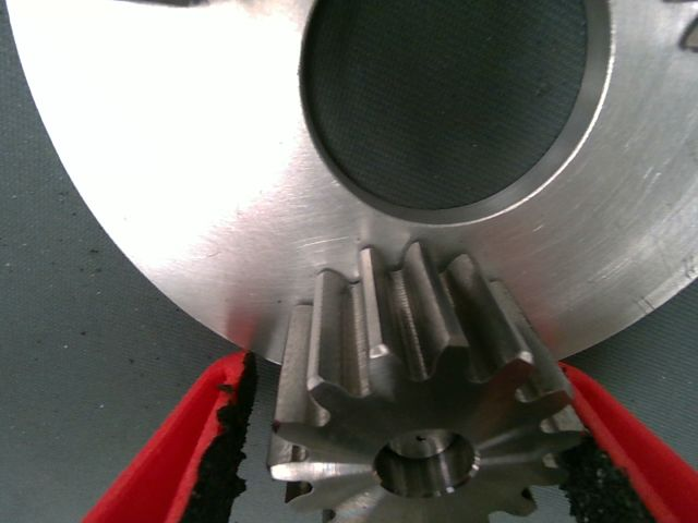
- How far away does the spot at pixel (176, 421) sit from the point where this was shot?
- 2.8 inches
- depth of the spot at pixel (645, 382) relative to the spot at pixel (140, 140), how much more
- 2.2 inches
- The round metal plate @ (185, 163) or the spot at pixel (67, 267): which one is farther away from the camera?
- the spot at pixel (67, 267)
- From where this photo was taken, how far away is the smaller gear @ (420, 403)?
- 2.5 inches
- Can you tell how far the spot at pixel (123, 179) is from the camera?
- 2.9 inches
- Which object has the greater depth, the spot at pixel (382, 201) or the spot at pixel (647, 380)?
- the spot at pixel (647, 380)
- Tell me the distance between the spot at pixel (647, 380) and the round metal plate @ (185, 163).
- 5.3 inches
